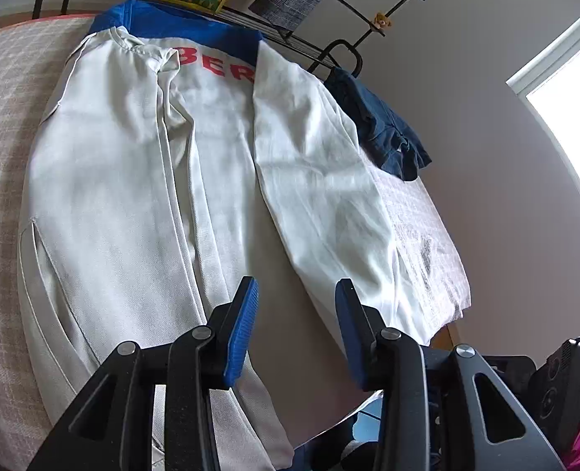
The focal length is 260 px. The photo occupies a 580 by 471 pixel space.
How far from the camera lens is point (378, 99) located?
0.574 meters

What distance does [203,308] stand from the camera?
0.571 ft

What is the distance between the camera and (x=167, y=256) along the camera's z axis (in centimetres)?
17.7

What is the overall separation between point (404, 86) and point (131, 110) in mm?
1562

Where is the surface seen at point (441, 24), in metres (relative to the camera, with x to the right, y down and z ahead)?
(0.925, -1.272, 0.946)

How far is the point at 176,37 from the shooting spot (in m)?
0.311

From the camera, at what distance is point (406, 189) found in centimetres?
57.9

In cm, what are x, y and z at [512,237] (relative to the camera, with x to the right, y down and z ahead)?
(102.9, 2.9, 85.9)

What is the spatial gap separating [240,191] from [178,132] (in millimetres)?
91

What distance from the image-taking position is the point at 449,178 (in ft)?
3.646

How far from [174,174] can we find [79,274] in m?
0.116

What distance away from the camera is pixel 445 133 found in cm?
109.8

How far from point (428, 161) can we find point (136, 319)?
73.3 cm

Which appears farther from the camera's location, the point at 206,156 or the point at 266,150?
the point at 266,150

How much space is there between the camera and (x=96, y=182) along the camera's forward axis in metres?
0.162

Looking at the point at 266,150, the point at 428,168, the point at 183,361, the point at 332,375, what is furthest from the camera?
the point at 428,168

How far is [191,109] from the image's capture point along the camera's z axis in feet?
0.903

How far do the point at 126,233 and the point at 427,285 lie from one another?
17.74 inches

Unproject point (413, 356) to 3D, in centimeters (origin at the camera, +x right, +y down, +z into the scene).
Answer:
(3.6, 3.7, 6.4)

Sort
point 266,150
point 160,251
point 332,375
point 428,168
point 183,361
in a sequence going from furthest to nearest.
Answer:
point 428,168
point 266,150
point 332,375
point 160,251
point 183,361

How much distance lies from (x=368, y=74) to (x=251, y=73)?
145.1 cm

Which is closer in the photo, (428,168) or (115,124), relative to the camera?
(115,124)

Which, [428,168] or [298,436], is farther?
[428,168]
